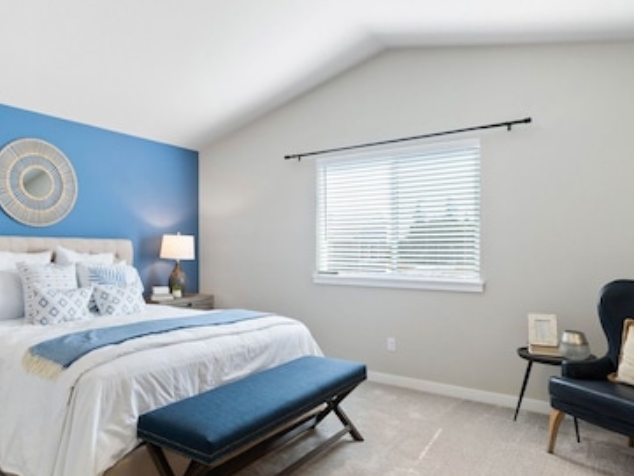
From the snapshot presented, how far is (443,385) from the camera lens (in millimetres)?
3962

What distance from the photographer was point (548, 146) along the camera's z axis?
12.1 feet

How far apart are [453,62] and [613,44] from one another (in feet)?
3.29

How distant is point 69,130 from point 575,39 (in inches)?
157

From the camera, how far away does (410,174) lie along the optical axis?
4.20 metres

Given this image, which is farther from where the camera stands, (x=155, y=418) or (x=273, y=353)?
(x=273, y=353)

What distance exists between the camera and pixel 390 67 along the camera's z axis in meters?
4.25

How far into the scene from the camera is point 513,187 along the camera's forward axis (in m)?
3.80

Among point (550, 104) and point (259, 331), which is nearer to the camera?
point (259, 331)

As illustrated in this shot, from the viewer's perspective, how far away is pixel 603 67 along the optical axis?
358 cm

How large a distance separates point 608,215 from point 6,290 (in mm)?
4164

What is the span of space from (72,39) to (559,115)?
3465 millimetres

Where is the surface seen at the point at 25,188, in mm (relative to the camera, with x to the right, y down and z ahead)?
(-2467, -418, 3550)

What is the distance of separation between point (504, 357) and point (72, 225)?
3.78 meters

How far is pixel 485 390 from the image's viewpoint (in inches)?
151

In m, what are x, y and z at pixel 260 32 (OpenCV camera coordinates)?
(-0.45, -1.54, 3.51)

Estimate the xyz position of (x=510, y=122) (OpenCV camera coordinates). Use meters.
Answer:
(1.39, -0.86, 3.80)

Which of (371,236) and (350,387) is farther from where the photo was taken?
(371,236)

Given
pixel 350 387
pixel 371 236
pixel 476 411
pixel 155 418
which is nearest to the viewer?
pixel 155 418

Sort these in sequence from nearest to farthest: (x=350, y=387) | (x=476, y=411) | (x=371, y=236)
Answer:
1. (x=350, y=387)
2. (x=476, y=411)
3. (x=371, y=236)

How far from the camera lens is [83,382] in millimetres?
1764

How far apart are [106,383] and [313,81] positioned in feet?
11.4

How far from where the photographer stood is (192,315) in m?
3.10
